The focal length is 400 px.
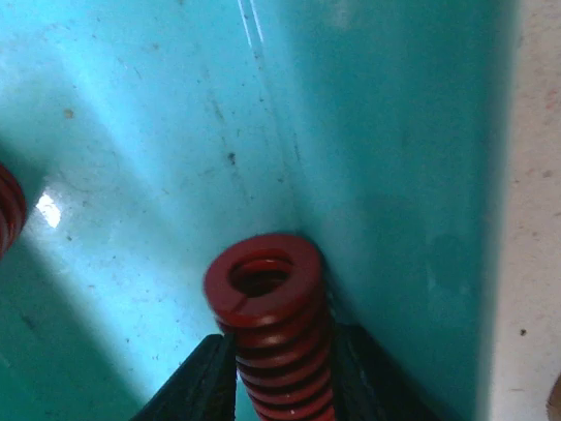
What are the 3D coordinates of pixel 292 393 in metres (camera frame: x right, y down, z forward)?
(0.003, 0.045, 0.098)

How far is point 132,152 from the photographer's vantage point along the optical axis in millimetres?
92

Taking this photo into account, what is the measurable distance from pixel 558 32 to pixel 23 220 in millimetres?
146

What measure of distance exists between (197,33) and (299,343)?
72 millimetres

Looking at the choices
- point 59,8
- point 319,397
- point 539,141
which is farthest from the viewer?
point 539,141

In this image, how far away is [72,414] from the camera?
0.122 m

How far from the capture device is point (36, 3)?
0.074 meters

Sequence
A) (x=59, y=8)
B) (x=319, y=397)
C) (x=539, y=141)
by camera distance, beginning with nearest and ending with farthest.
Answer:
(x=59, y=8)
(x=319, y=397)
(x=539, y=141)

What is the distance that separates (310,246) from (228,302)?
26mm

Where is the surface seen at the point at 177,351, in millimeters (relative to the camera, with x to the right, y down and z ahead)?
(-32, 43, 122)

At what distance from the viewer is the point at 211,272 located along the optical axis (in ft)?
0.334

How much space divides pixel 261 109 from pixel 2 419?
11.2 centimetres

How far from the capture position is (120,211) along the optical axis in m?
0.097

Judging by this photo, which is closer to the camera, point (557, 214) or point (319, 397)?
point (319, 397)

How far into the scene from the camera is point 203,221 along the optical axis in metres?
0.105

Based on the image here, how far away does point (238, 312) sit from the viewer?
0.291ft

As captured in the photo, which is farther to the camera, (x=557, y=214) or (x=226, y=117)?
(x=557, y=214)

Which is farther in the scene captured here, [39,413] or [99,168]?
[39,413]

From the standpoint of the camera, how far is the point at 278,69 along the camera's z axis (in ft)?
0.305

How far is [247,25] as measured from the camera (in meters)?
0.086

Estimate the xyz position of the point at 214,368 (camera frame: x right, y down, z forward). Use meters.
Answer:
(-0.012, 0.029, 0.072)

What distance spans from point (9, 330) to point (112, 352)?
0.027m

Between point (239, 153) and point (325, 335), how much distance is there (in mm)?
50
